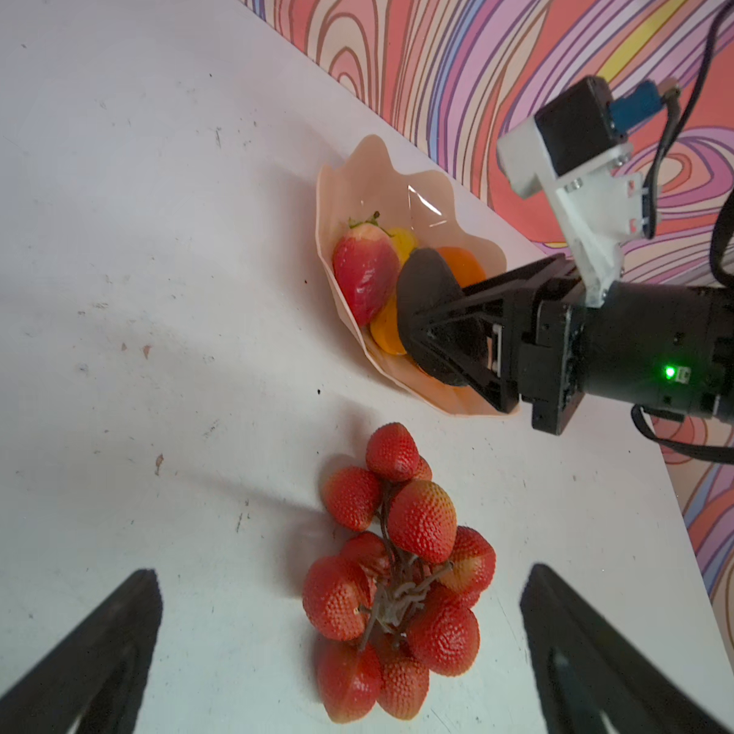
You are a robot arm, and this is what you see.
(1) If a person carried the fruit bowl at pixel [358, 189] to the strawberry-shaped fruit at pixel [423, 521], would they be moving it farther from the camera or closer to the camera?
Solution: closer
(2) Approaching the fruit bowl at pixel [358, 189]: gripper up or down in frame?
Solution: up
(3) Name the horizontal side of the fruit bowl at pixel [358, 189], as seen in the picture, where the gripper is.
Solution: left
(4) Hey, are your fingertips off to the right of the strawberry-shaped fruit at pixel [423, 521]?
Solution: no
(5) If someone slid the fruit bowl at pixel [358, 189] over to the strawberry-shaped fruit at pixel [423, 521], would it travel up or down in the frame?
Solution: down
